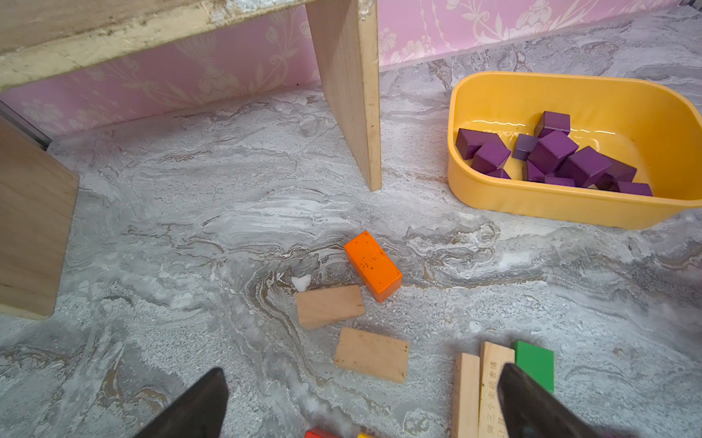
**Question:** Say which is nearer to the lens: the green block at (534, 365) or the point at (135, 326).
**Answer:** green block at (534, 365)

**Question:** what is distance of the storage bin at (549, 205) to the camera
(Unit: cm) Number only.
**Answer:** 26.7

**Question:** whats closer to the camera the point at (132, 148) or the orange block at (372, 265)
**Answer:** orange block at (372, 265)

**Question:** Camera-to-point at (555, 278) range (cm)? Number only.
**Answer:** 26.7

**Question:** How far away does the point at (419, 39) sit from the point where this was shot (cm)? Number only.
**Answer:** 47.3

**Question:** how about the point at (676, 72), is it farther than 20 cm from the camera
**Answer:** Yes.

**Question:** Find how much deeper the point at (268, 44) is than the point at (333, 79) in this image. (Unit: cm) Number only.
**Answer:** 10.4

